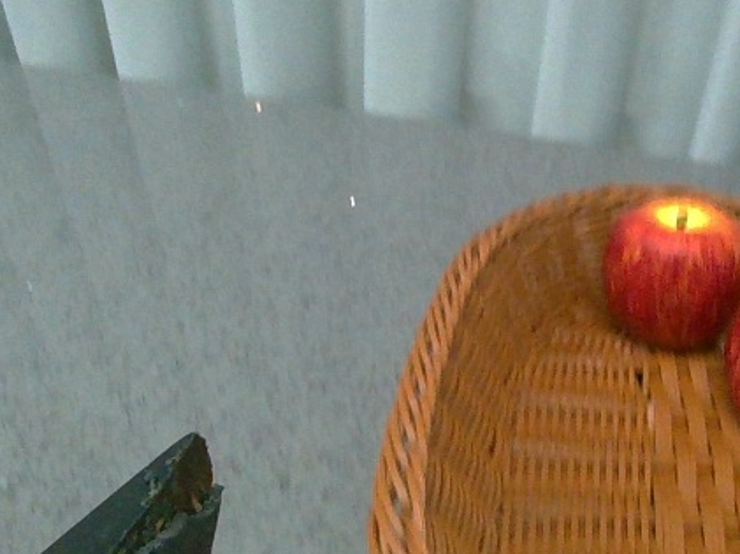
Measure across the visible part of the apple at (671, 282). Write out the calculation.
True span: about 7.8 cm
Edges: (659, 347), (689, 197)
Span in pixels = sqrt((689 - 659)^2 + (347 - 197)^2) = 153 px
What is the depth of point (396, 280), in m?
0.43
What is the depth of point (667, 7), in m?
0.59
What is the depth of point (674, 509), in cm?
27.9
